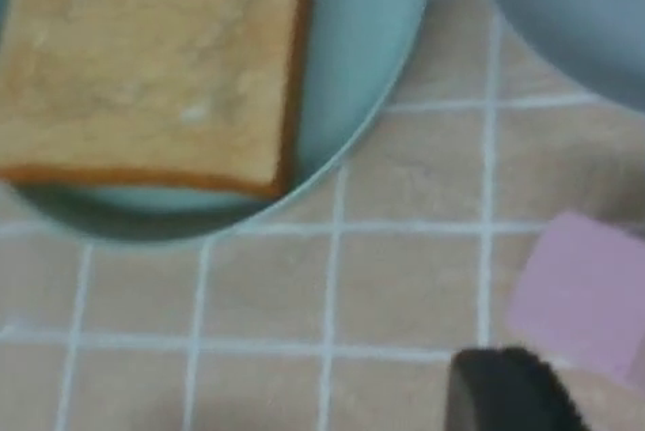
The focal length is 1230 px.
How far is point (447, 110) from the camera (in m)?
0.397
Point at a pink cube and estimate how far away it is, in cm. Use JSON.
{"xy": [606, 283], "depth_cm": 32.4}
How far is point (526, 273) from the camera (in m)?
0.336
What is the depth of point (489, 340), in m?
0.368
